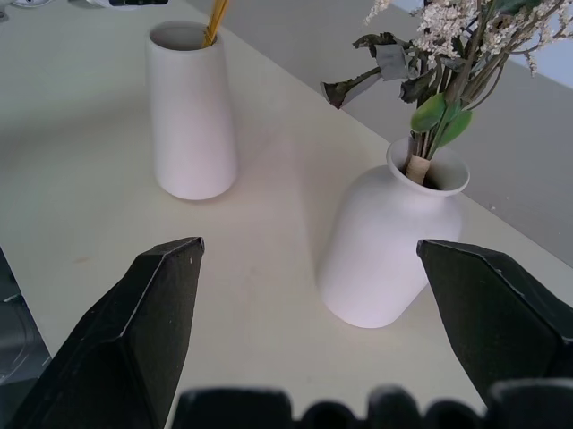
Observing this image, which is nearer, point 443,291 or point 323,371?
point 443,291

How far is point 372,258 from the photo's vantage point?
228 millimetres

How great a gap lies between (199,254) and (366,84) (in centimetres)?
12.7

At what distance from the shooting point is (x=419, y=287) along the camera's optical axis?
246 mm

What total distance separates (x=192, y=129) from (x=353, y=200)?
0.467ft

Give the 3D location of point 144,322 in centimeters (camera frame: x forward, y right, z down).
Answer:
(6.4, -2.5, 2.0)

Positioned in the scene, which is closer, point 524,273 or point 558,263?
point 524,273

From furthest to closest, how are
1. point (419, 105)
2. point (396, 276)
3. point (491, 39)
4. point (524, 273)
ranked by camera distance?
point (396, 276)
point (419, 105)
point (491, 39)
point (524, 273)

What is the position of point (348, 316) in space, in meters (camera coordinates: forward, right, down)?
(0.279, 0.052, 0.081)

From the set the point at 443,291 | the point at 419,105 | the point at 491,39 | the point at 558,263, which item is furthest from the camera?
the point at 558,263

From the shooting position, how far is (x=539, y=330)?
0.200ft

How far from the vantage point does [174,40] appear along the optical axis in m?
0.28

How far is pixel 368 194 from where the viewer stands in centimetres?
22.1

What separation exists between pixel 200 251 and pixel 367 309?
0.19 m

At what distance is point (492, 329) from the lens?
7.2cm

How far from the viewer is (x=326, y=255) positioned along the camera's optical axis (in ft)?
0.92

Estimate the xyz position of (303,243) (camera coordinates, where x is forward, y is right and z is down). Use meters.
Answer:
(0.333, 0.020, 0.028)

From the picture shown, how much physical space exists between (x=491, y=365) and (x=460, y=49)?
14.4 centimetres

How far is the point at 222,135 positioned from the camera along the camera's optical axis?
30.7cm

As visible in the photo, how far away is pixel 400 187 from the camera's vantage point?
8.01 inches

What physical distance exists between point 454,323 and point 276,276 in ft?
0.74

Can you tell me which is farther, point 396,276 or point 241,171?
point 241,171

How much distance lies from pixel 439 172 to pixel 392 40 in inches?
3.41
